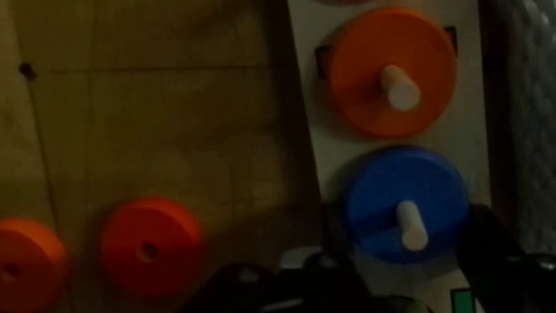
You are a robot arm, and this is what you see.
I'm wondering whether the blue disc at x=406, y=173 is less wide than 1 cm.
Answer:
nope
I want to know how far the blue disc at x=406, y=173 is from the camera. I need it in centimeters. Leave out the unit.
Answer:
15.4
